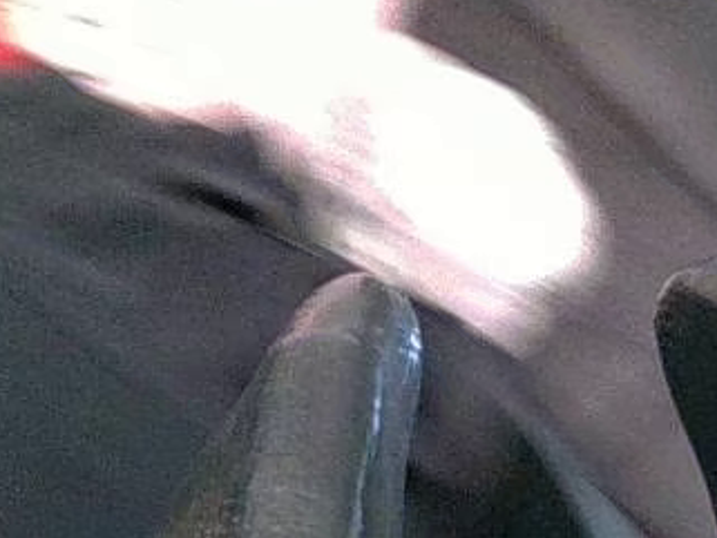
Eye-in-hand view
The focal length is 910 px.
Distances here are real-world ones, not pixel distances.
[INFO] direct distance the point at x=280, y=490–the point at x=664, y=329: 2.2 inches
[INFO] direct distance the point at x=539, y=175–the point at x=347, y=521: 35.5 inches
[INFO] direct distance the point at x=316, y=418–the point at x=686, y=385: 1.8 inches
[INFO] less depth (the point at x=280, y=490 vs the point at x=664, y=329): The point at x=280, y=490
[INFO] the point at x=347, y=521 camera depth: 2.4 inches
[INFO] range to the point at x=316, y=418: 2.6 inches
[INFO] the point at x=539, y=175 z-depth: 36.8 inches
